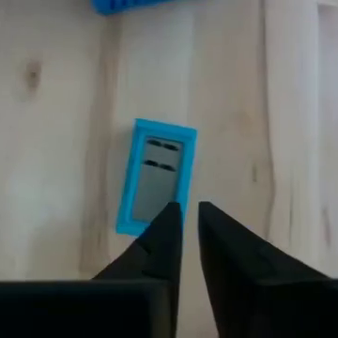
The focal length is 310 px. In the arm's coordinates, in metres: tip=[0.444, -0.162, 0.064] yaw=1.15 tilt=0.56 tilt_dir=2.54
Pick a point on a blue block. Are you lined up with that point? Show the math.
Blue block: pixel (158, 174)
Going straight down, the gripper lands at: (172, 222)
Offset right in the image ≈ -0.010 m
Offset up in the image ≈ 0.026 m
Image right, in the arm's axes = (cos(yaw), sin(yaw)) = (cos(1.15), sin(1.15)) = (0.408, 0.913)
Image up, in the arm's axes = (-sin(yaw), cos(yaw)) = (-0.913, 0.408)
Move = offset right × image right + offset up × image up = -0.010 × (0.408, 0.913) + 0.026 × (-0.913, 0.408) = (-0.028, 0.001) m
New position = tip + move = (0.444, -0.162) + (-0.028, 0.001) = (0.416, -0.161) m
Distance to move = √((-0.028)² + 0.001²) = 0.028 m
Lined up (within 0.02 m)? 0.028 ≥ 0.02, so no
